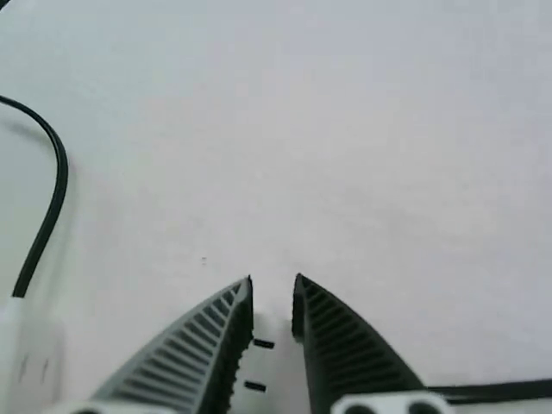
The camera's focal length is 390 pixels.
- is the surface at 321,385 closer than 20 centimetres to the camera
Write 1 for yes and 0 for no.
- 1
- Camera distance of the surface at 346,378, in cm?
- 9.6 centimetres
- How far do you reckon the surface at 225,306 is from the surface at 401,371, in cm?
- 4.7 centimetres
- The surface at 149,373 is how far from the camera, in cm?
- 8.5 centimetres
